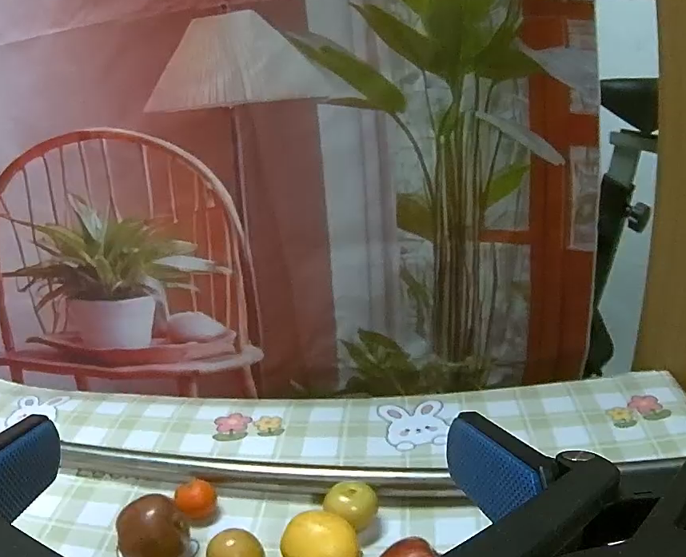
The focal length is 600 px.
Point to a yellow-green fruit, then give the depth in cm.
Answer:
(349, 503), 47.2 cm

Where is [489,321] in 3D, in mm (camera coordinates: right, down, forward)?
(214, 62, 852)

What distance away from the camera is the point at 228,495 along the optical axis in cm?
53.5

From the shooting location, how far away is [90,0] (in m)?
0.675

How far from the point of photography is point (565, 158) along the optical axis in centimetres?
77.2

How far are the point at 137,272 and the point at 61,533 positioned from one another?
42.8 cm

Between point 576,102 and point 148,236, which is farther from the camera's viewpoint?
point 148,236

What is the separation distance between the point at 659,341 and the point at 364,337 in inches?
16.41

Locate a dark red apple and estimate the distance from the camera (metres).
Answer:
(153, 531), 0.426 metres

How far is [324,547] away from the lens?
420 millimetres

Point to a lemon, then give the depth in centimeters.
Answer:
[319,540], 42.3 centimeters

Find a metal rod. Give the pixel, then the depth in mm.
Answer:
(281, 471), 529 mm

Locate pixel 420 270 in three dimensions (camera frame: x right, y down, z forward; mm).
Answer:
(109, -11, 831)

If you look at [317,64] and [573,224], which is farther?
[573,224]

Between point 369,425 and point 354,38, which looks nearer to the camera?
point 369,425

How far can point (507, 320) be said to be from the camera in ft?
2.785

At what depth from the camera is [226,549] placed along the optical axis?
0.424 metres

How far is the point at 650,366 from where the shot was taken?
0.693m

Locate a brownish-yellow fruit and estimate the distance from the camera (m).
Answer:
(235, 554), 0.421 m

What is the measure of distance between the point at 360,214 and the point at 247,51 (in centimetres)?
26.1

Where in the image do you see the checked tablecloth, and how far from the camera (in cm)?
[544,426], 60.6 cm

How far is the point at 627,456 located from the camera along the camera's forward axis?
21.16 inches

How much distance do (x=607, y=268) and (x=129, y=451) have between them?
0.869 m
